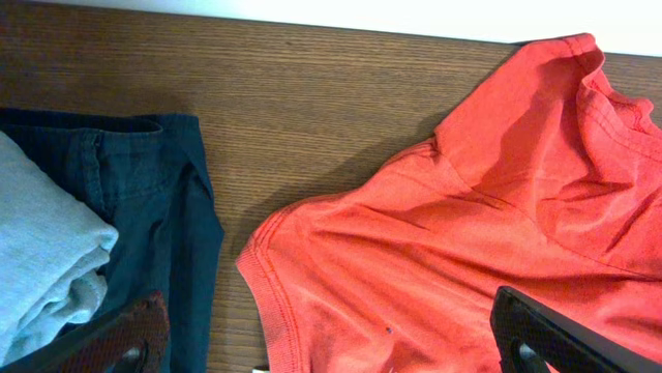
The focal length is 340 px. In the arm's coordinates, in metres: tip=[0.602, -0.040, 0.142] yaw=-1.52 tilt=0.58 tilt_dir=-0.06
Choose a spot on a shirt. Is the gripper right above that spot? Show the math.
Shirt: at (467, 238)
Spot straight below the gripper: (316, 260)
Offset right in the picture ≈ 0.107 m
Offset up in the picture ≈ 0.015 m
Picture right, in the arm's axes = (cos(yaw), sin(yaw)) = (cos(-1.52), sin(-1.52)) = (0.051, -0.999)
Picture up, in the arm's axes = (-sin(yaw), cos(yaw)) = (0.999, 0.051)
Move = offset right × picture right + offset up × picture up = 0.107 × (0.051, -0.999) + 0.015 × (0.999, 0.051) = (0.020, -0.106) m
Goal = tip + move = (0.602, -0.040) + (0.020, -0.106) = (0.622, -0.146) m
Distance to move = √(0.020² + (-0.106)²) = 0.108 m
Lined up (within 0.02 m)? 0.108 ≥ 0.02, so no
